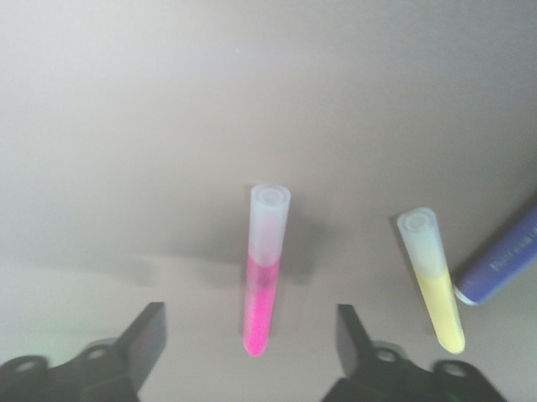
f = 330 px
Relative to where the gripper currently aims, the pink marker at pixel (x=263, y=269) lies 0.7 cm right and 3.4 cm up.
